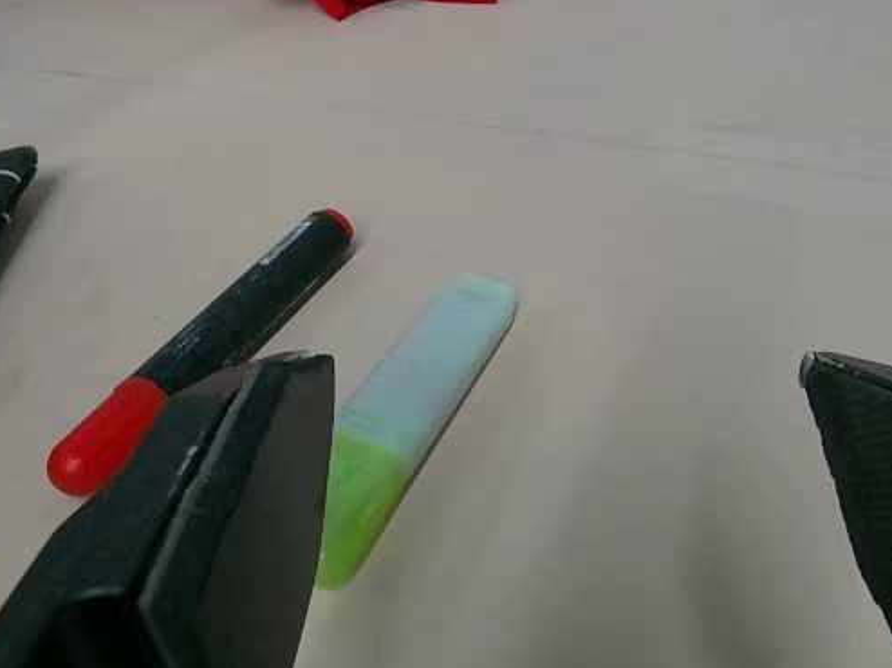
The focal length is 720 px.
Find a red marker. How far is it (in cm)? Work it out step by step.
Pixel: (237, 324)
Endpoints: (56, 484), (349, 223)
Size in pixels = sqrt((349 - 56)^2 + (484 - 223)^2) = 392 px
Actual size: about 11.9 cm
Distance = focal length * actual size / size in pixels = 720 * 11.9 / 392 = 21.9 cm
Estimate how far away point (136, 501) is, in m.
0.060
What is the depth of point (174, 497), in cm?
6.0
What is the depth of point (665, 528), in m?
0.168
